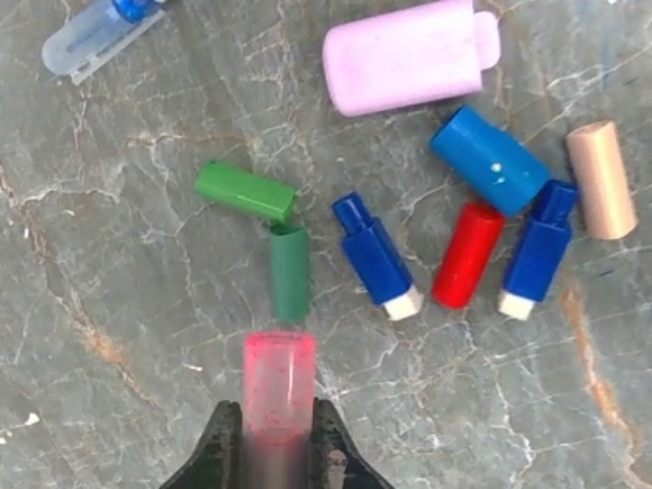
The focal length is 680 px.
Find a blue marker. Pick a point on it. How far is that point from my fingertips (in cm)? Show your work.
Where the fingertips would meet: at (279, 411), depth ~ 14.9 cm
Blue marker: at (548, 235), depth ~ 18.6 cm
Ahead = object depth - fingertip depth = 18.6 - 14.9 = 3.7 cm
Right of the fingertips ~ 7.3 cm
Down from the fingertips ~ -4.4 cm
Distance = sqrt(ahead**2 + right**2 + down**2) = sqrt(3.7**2 + 7.3**2 + (-4.4)**2) = 9.3 cm
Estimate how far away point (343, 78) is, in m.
0.178
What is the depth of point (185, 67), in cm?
20.6
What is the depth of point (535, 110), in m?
0.185
